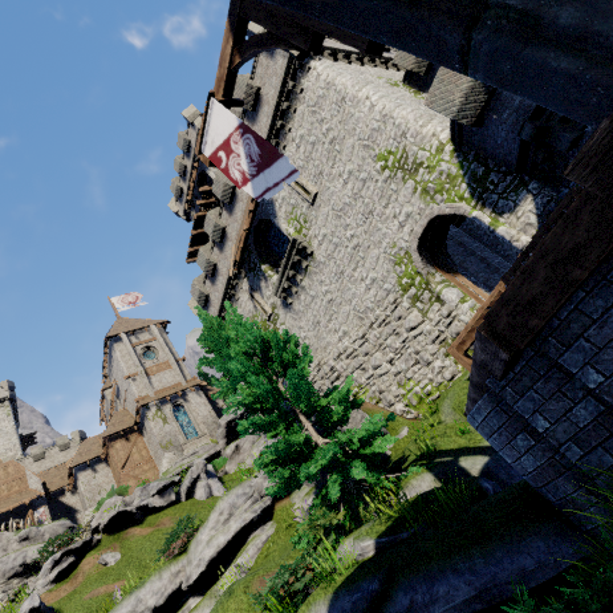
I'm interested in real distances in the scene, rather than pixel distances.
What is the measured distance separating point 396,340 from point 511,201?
7.35m

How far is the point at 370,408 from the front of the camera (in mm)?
18596

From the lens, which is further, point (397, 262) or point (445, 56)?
point (397, 262)

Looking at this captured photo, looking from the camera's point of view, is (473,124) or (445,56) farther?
(473,124)

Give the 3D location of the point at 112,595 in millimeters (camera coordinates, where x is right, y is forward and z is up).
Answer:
(-8806, 19707, -12785)

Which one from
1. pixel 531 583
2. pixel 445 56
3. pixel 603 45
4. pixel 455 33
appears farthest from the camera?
pixel 531 583

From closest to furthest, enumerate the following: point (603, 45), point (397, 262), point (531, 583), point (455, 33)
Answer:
point (603, 45)
point (455, 33)
point (531, 583)
point (397, 262)

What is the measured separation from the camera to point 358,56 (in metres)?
21.6

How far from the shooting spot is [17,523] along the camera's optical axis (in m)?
35.1

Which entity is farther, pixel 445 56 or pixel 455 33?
pixel 445 56

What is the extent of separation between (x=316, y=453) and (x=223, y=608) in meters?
4.50

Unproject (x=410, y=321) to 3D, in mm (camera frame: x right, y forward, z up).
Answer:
(4217, 18389, -519)

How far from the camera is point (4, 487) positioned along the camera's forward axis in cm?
3630

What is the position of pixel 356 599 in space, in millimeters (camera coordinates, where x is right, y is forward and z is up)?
(738, 7555, -4656)

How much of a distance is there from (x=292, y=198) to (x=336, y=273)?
15.8 feet

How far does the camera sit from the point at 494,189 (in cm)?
1482

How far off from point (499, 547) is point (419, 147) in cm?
1384

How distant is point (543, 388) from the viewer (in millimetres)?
5061

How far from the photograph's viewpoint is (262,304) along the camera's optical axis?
87.0 ft

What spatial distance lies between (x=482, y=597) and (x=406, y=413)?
1295 centimetres

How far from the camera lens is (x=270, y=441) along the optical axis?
2964cm

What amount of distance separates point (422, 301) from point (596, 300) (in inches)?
552

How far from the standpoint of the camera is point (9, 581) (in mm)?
26102
